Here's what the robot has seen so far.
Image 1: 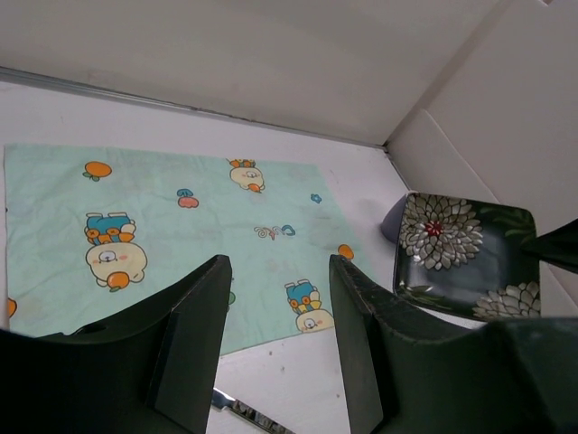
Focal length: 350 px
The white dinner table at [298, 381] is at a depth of 480 mm.
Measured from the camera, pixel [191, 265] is 506 mm away.
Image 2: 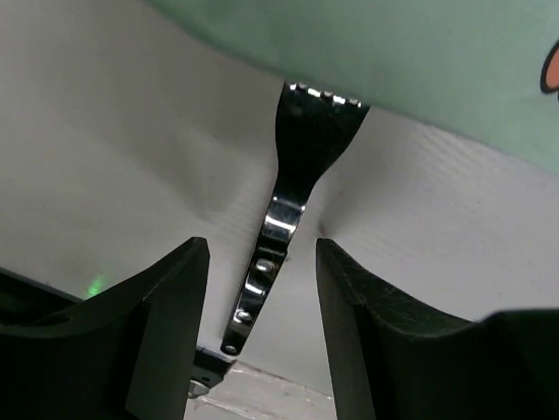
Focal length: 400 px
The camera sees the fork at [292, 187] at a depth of 134 mm.
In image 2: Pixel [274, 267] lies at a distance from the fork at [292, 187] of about 46 mm.
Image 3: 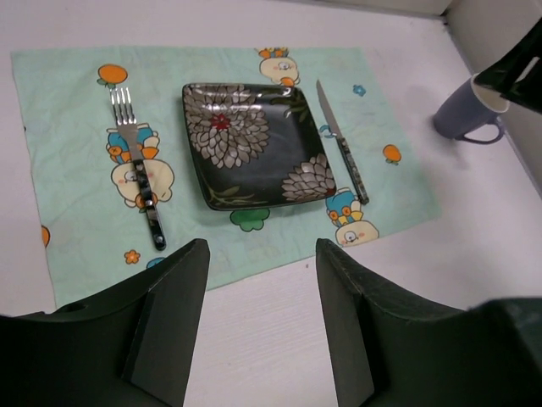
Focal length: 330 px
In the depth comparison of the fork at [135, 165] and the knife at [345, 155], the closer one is the fork.
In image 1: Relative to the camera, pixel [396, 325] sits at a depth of 74 mm.
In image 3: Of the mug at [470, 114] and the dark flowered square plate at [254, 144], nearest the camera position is the dark flowered square plate.
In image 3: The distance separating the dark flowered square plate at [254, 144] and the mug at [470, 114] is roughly 388 mm.
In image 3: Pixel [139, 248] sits 373 mm from the camera.
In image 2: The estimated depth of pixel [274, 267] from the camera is 166 mm.
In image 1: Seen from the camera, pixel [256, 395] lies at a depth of 441 mm.
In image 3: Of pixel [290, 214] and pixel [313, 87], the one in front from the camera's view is pixel [290, 214].
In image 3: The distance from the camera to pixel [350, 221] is 486 mm.
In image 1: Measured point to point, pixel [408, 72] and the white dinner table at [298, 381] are 783 mm apart.
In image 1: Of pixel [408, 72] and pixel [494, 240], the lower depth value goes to pixel [494, 240].
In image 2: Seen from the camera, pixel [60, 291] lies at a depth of 227 mm.
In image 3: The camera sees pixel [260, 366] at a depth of 372 mm.
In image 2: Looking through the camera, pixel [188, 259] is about 120 mm away.
